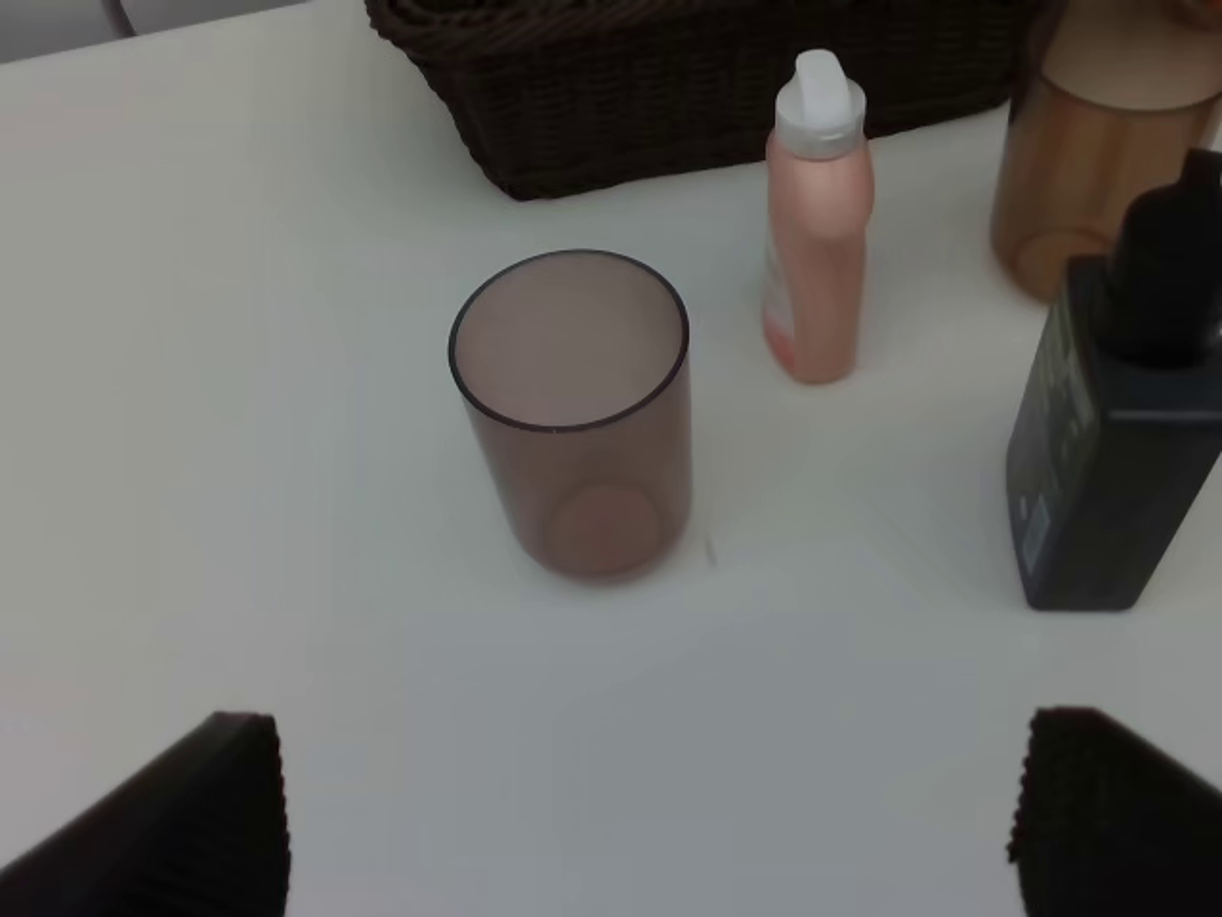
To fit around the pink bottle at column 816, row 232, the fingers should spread 33 millimeters.
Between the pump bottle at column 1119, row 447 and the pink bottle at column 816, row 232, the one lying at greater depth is the pink bottle.
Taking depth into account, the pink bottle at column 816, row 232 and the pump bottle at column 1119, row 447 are 124 millimeters apart.
